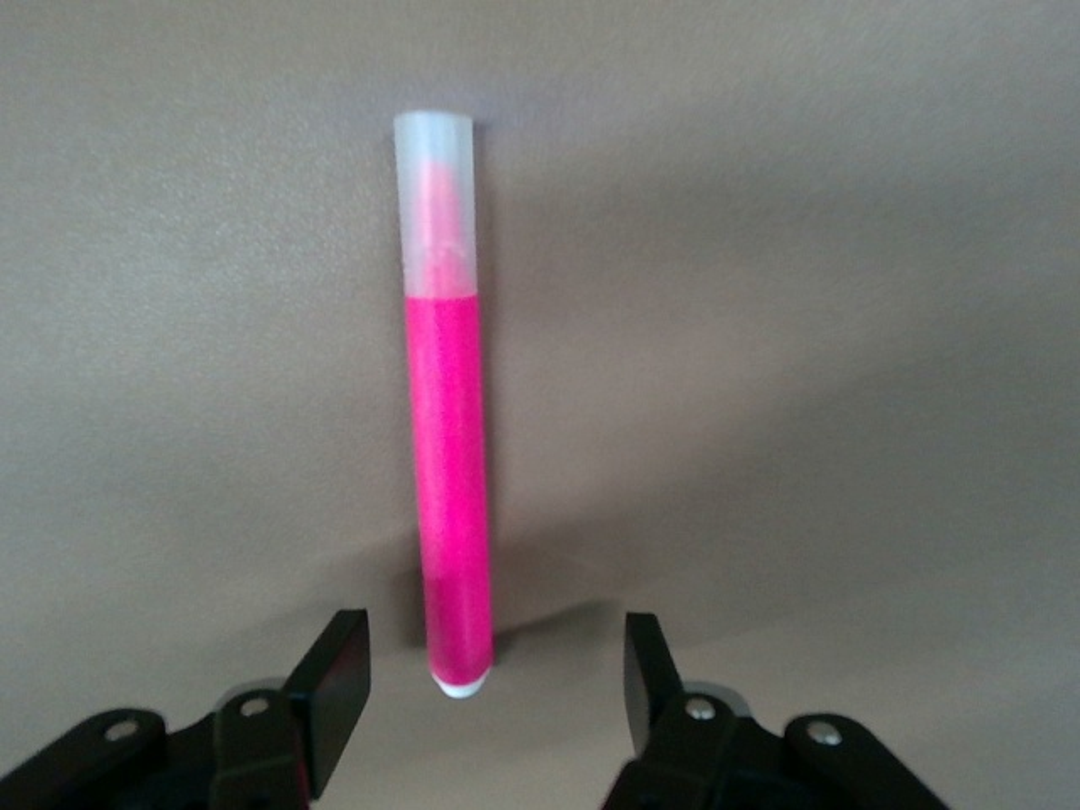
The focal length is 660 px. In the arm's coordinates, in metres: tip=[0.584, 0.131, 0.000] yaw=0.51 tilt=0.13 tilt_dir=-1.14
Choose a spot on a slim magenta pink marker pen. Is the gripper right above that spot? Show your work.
Slim magenta pink marker pen: at (432, 142)
Going straight down, the gripper lands at: (501, 645)
Error right in the picture ≈ -0.009 m
Error up in the picture ≈ 0.116 m
Picture right, in the arm's axes = (cos(yaw), sin(yaw)) = (cos(0.51), sin(0.51)) = (0.873, 0.488)
Picture up, in the arm's axes = (-sin(yaw), cos(yaw)) = (-0.488, 0.873)
Move = error right × picture right + error up × picture up = -0.009 × (0.873, 0.488) + 0.116 × (-0.488, 0.873) = (-0.064, 0.097) m
New position = tip + move = (0.584, 0.131) + (-0.064, 0.097) = (0.520, 0.228) m
Distance to move = √((-0.064)² + 0.097²) = 0.116 m
Lined up (within 0.02 m)? 0.116 ≥ 0.02, so no
